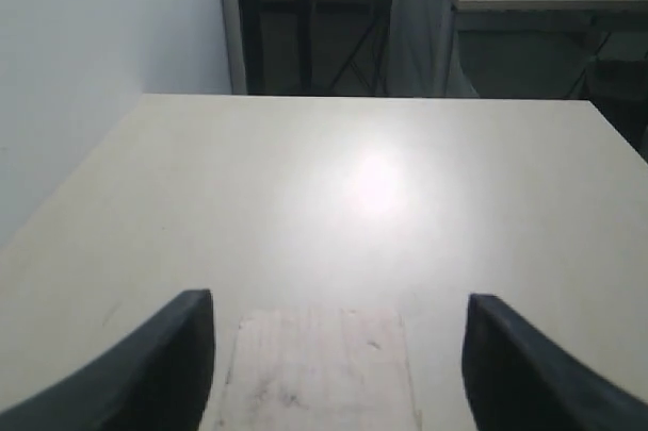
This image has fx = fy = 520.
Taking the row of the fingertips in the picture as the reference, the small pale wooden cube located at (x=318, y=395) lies below it.
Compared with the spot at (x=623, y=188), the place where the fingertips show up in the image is lower.
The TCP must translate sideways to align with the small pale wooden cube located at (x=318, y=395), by 0.6 cm left.
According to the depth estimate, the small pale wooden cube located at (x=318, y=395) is 10.3 cm from the camera.
